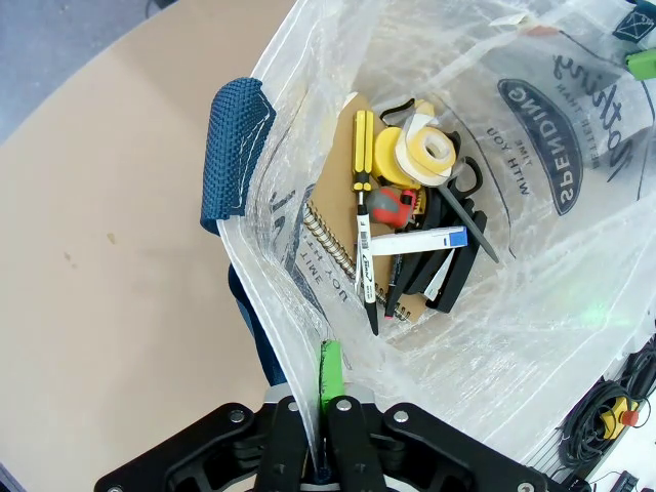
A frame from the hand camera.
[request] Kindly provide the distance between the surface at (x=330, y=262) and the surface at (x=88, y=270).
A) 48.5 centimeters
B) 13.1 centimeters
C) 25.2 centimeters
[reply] C) 25.2 centimeters
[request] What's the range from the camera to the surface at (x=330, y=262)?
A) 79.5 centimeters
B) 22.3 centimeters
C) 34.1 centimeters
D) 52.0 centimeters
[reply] C) 34.1 centimeters
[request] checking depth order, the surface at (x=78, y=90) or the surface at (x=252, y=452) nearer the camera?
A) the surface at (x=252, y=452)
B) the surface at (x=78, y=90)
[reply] A) the surface at (x=252, y=452)
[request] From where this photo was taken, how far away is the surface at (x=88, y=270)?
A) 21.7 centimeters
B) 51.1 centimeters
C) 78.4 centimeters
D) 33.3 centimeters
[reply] D) 33.3 centimeters
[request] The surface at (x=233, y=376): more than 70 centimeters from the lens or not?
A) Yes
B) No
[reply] B) No
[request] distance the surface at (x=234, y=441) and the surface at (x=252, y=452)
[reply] 0.8 centimeters
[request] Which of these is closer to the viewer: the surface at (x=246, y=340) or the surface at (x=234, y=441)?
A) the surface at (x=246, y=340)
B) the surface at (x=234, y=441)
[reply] B) the surface at (x=234, y=441)
